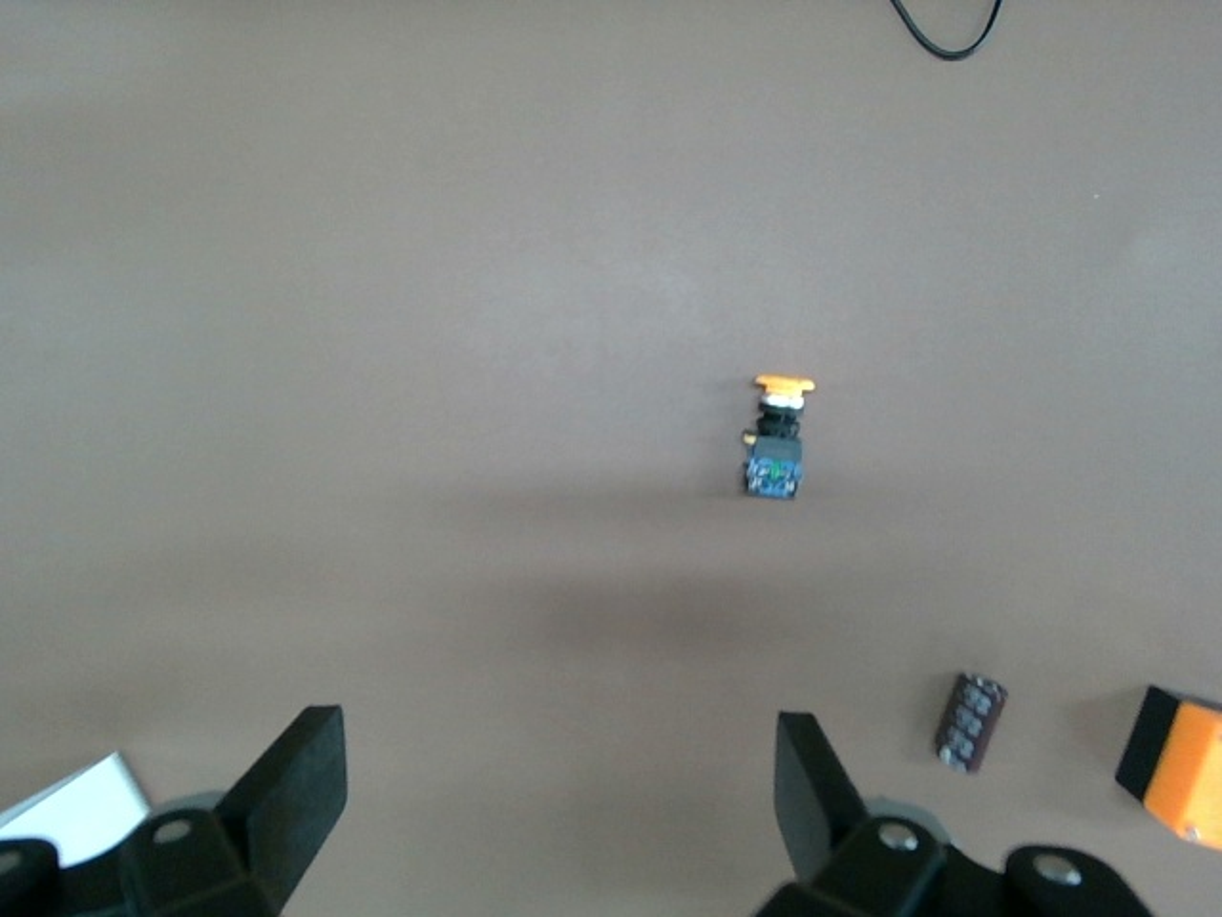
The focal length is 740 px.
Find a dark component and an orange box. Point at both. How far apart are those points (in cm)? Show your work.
Dark component: pixel (974, 721), depth ≈ 50.1 cm
Orange box: pixel (1182, 767), depth ≈ 47.6 cm
Offset across the image ≈ 12.5 cm
Depth offset = 50.1 - 47.6 = 2.5 cm
Straight-line distance = √(offset across the image² + depth offset²) = √(12.5² + 2.5²) = 12.7 cm
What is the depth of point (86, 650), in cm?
55.2
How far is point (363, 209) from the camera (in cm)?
50.8
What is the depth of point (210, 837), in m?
0.107
